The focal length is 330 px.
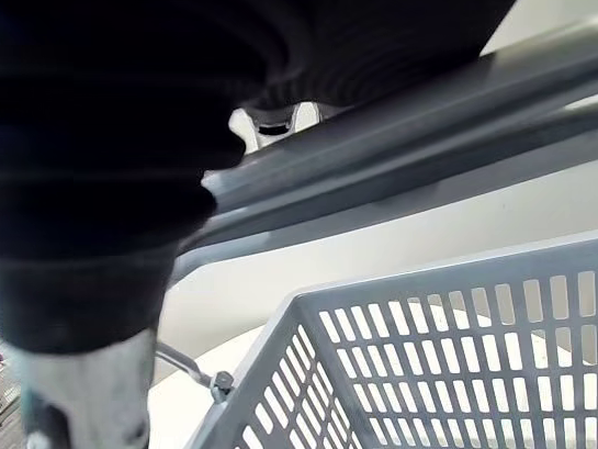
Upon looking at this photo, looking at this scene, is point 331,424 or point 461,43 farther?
point 331,424

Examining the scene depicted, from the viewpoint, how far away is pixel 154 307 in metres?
0.07

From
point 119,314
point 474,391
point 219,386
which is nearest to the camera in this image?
point 119,314

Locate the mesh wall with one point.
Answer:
(461, 338)

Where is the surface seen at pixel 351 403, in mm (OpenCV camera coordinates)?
(48, 162, 293)

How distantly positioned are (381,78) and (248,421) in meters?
0.20

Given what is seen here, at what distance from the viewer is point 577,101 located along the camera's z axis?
72mm

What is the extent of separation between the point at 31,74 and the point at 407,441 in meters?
0.35

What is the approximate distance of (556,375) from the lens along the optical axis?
0.23 meters

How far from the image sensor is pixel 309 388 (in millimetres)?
272

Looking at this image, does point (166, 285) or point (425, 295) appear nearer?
point (166, 285)

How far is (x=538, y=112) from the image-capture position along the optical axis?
0.241 feet

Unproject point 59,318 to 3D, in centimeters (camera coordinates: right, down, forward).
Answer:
(-4.4, 1.7, 5.7)

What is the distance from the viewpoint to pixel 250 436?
0.670 ft

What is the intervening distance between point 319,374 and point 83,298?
25.5 cm

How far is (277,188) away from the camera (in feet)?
0.28

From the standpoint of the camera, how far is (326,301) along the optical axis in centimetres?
26.5

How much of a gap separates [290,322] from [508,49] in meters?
0.22
